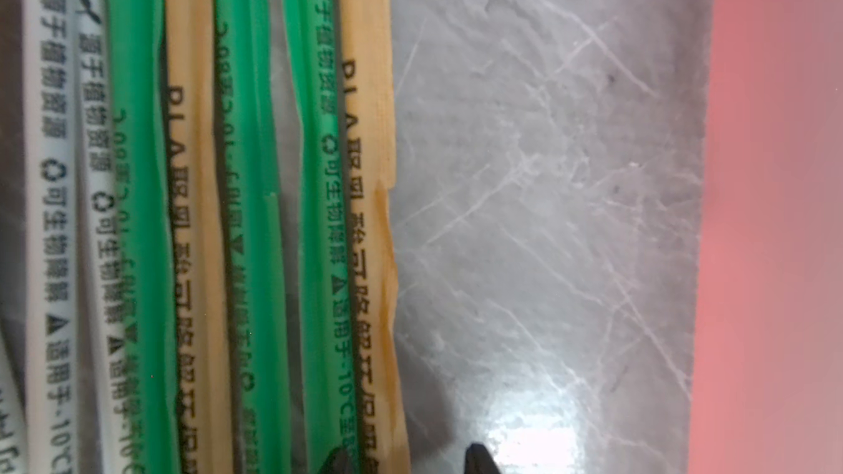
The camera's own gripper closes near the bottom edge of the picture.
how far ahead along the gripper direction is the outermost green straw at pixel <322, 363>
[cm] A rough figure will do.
1
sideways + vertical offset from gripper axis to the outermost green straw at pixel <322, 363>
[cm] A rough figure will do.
left by 2, then up by 2
